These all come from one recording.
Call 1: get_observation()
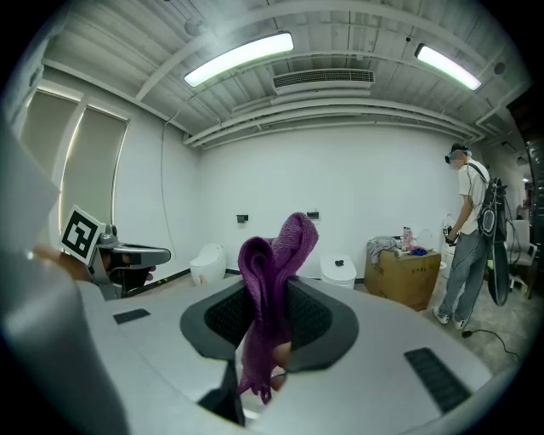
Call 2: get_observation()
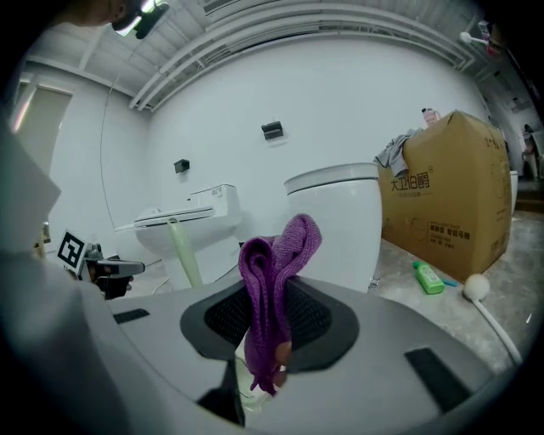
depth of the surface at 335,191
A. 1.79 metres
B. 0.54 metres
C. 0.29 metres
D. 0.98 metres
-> C
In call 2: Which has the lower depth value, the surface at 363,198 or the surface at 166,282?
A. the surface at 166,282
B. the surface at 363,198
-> B
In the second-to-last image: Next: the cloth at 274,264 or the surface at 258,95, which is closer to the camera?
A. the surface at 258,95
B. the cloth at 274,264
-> B
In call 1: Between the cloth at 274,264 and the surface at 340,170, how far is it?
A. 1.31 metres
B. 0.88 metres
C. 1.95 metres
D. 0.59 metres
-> C
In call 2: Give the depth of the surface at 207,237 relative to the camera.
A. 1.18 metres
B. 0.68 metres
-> B
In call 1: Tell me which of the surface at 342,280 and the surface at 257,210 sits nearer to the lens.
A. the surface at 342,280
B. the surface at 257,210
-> A
